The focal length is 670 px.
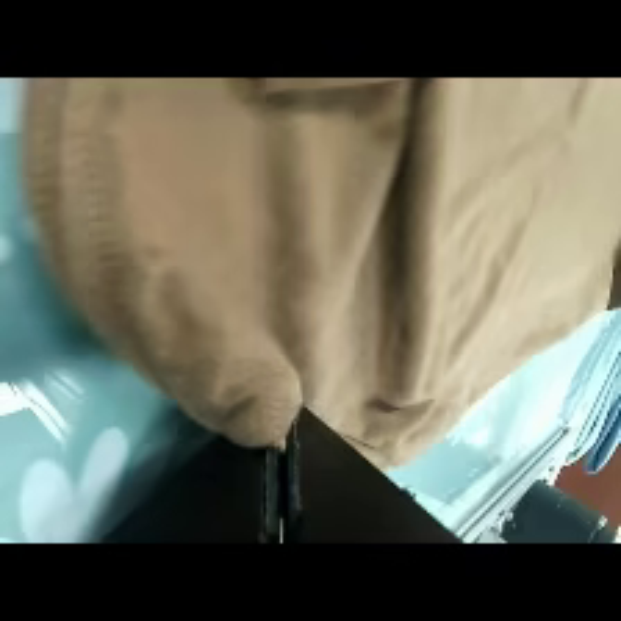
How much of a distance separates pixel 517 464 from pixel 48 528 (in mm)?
531

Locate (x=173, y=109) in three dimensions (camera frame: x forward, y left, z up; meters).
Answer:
(0.141, 0.025, 0.045)

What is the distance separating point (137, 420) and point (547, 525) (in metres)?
0.591

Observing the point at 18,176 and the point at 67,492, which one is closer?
the point at 18,176

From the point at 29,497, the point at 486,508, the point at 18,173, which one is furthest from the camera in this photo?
the point at 486,508

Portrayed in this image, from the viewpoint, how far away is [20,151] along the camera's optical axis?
0.408ft

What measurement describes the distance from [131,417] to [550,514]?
23.65 inches

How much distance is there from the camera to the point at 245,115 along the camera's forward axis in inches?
6.18

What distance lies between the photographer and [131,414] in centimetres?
17.9

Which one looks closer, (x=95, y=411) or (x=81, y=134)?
(x=81, y=134)

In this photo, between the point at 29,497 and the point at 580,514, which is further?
the point at 580,514

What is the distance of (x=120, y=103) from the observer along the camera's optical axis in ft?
0.429

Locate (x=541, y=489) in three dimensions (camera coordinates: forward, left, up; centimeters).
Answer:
(69.7, -26.4, -17.6)

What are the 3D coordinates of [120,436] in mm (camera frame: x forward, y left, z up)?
(179, 45, -31)

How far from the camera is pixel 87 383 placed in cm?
16.2

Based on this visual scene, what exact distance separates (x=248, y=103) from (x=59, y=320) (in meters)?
0.066

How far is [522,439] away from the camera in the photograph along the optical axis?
59.4 centimetres

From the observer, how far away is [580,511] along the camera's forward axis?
2.191ft

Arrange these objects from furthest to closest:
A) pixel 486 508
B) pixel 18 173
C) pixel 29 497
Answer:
pixel 486 508 → pixel 29 497 → pixel 18 173

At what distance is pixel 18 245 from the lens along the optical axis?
13.2 centimetres

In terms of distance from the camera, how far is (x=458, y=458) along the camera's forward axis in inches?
17.94

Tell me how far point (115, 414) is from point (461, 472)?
35.5cm

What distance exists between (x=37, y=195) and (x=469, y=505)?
48.8cm
